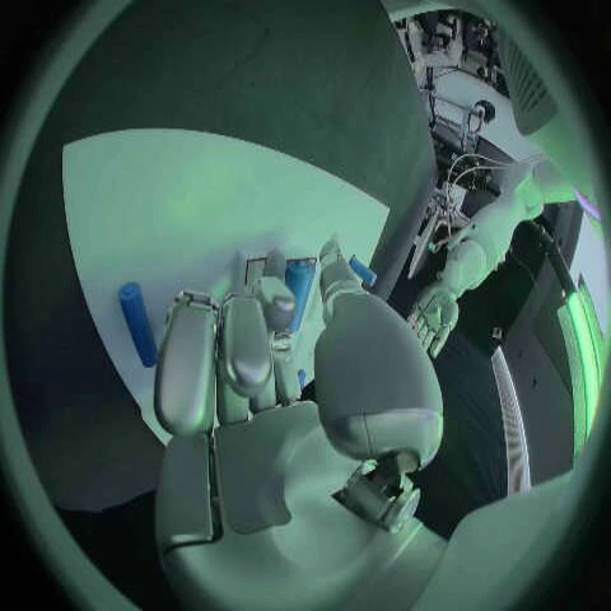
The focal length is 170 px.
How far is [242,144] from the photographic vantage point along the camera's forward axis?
0.273ft

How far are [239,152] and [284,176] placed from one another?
0.038m

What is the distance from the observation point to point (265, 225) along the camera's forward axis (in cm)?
12.5

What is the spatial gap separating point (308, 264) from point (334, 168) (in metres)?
0.078

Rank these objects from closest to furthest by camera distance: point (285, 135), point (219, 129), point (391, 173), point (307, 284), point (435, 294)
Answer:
point (219, 129)
point (285, 135)
point (307, 284)
point (391, 173)
point (435, 294)

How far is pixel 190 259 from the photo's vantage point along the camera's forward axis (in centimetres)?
9.7

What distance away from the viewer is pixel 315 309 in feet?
0.772

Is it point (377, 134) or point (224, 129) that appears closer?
point (224, 129)

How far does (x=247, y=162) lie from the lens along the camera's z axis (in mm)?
91

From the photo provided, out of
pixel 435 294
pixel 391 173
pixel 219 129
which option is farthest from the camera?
pixel 435 294

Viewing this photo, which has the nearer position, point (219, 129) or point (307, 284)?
point (219, 129)

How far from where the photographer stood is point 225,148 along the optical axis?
78 mm

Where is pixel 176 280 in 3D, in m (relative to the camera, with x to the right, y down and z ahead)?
(-0.082, -0.012, 0.096)

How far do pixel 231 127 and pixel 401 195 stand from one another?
1.039 ft

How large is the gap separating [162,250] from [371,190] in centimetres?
22.9

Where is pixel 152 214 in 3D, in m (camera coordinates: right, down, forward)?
(-0.081, -0.039, 0.068)

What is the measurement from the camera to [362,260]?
0.271 metres

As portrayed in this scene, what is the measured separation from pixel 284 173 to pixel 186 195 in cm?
6.9

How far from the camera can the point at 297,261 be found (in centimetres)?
15.2

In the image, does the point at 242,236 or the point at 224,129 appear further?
the point at 242,236

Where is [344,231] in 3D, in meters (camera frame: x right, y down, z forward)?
(0.054, -0.071, 0.197)

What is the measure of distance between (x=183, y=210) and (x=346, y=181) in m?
0.153

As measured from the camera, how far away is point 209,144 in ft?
0.234
